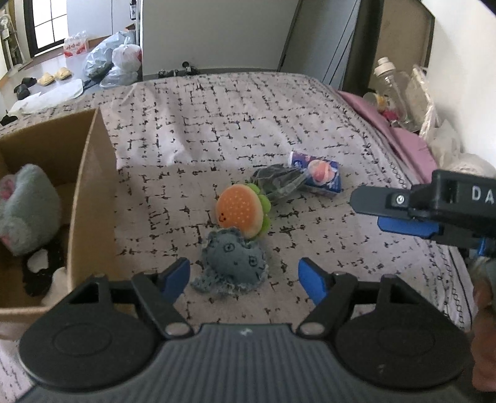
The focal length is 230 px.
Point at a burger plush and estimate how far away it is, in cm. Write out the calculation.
Pixel: (240, 211)
Edges: (215, 211), (269, 211)
Apparent span = 269 - 215 = 54 px
Real span ~ 5.5 cm
Depth = focal length * real span / apparent span = 230 * 5.5 / 54 = 23.4 cm
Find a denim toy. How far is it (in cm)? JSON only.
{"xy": [232, 257], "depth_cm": 20.1}
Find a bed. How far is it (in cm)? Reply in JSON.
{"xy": [217, 124], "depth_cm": 34.3}
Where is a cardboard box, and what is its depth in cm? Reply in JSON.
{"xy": [90, 192], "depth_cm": 14.3}
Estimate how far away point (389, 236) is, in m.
0.269
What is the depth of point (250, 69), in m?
1.365
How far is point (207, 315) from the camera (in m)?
0.175
